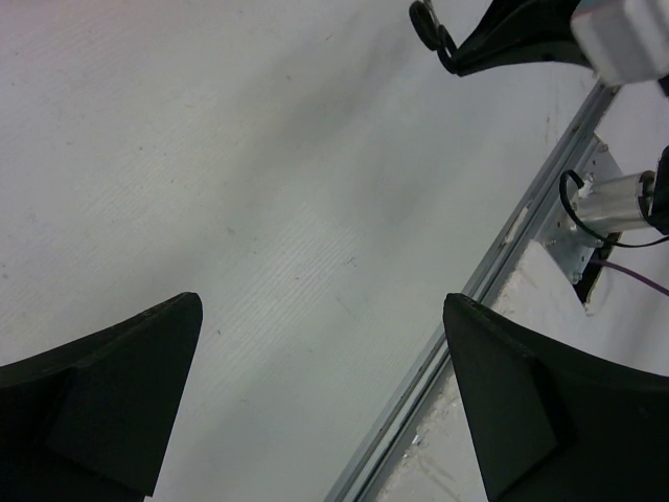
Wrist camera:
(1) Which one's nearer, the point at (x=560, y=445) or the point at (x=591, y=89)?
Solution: the point at (x=560, y=445)
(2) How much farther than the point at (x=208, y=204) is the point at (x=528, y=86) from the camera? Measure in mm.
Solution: 189 millimeters
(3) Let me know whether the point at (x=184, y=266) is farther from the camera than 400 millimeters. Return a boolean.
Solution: false
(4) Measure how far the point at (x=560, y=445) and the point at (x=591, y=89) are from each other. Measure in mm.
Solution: 645 millimeters
